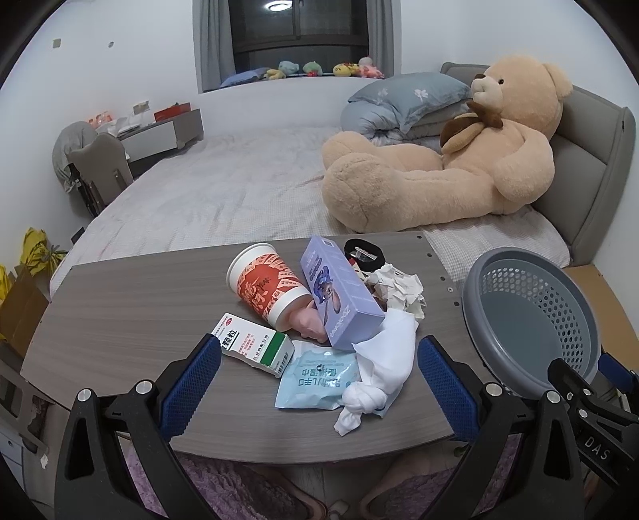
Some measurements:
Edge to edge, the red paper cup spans 5.7 cm.
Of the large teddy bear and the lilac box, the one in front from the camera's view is the lilac box.
